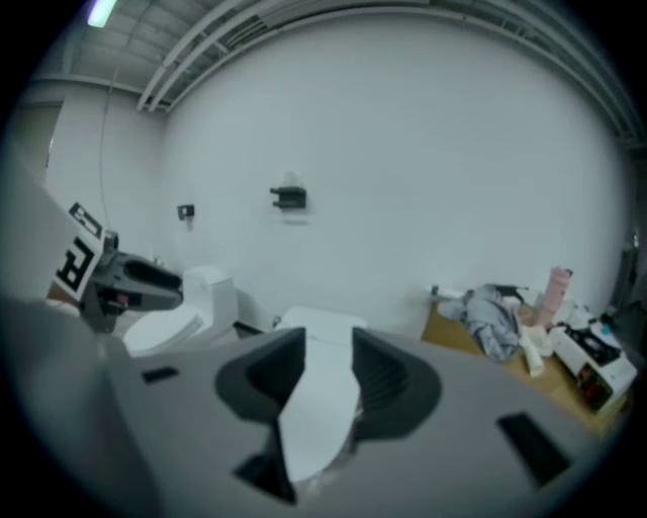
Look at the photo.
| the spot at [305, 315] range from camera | 73.8 centimeters |
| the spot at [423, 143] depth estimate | 55.4 centimeters |
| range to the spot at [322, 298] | 87.7 centimeters |
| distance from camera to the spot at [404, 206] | 65.1 centimeters |
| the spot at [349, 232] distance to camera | 75.5 centimeters |
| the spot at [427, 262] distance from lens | 67.0 centimeters |
